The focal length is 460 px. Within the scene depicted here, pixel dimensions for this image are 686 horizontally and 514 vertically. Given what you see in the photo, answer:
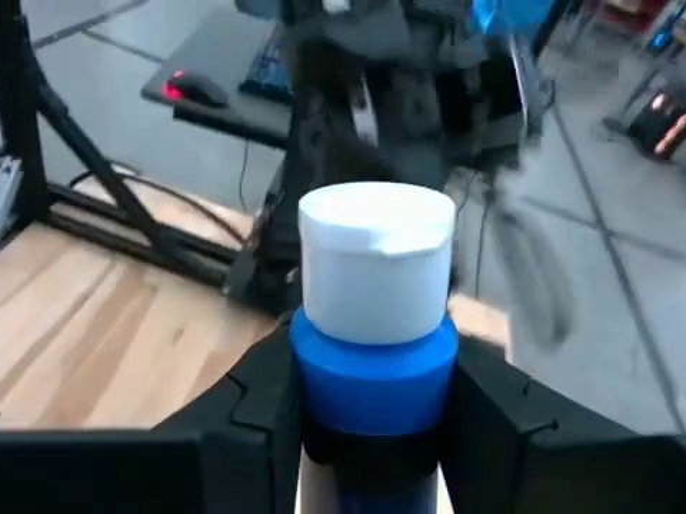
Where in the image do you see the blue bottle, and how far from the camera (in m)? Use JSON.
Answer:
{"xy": [375, 336], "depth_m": 0.079}

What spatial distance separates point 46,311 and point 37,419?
143mm

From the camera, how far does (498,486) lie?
0.067 meters

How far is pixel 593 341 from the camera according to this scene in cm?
225.5

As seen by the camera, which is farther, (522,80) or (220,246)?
(220,246)

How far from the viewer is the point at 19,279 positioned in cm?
58.3

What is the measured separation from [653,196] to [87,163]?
417.3 cm

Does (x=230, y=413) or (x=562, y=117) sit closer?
(x=230, y=413)

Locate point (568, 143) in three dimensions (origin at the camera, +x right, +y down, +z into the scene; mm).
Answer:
(1881, -952, 3976)

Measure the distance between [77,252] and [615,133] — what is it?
498.7 cm

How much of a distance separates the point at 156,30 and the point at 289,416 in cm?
370.9

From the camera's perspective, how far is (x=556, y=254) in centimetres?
269.2

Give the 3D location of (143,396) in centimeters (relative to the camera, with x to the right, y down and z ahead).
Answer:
(-23.2, 16.2, 53.0)

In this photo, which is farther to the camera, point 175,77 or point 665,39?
point 665,39

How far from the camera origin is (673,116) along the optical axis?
4308 mm

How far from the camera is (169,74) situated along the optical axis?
0.926 metres

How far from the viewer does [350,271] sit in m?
0.075

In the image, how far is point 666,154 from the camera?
4356mm
